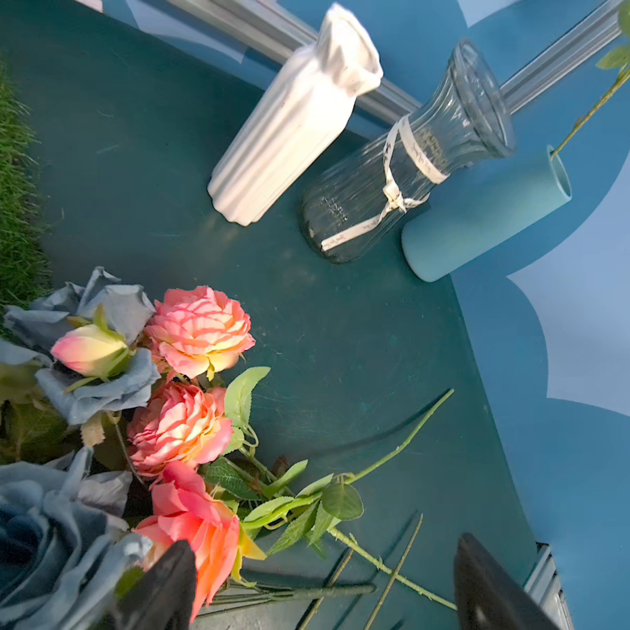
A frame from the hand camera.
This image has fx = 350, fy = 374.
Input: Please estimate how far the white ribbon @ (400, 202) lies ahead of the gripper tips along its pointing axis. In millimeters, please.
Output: The approach depth from the fingertips to the white ribbon @ (400, 202) is about 297 mm.
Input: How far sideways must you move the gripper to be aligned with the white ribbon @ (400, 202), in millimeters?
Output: Relative to the jaws, the side-to-side position of the white ribbon @ (400, 202) is 73 mm to the right.
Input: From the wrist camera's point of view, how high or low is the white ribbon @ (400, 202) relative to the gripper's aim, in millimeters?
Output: On the wrist cam picture, the white ribbon @ (400, 202) is away from where the fingers aim, vertically, by 47 mm up.
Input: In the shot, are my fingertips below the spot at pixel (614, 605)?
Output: No.
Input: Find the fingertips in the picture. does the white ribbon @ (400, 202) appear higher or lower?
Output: In the picture, the white ribbon @ (400, 202) appears higher than the fingertips.
